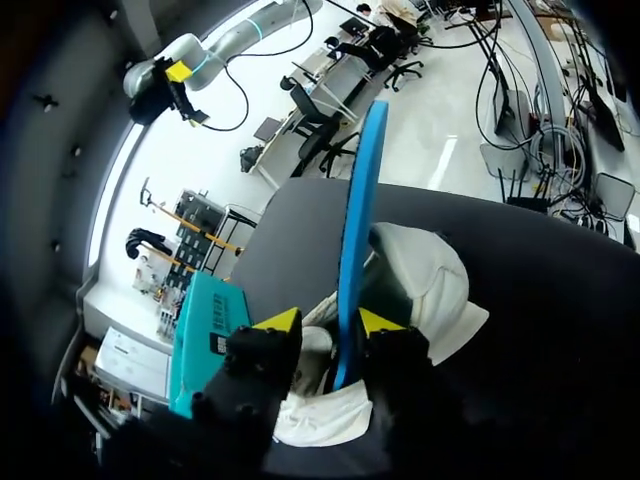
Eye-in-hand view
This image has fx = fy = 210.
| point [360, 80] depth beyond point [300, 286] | 2.7 m. |
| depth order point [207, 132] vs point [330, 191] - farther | Point [207, 132]. |
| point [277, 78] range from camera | 2.5 m. |
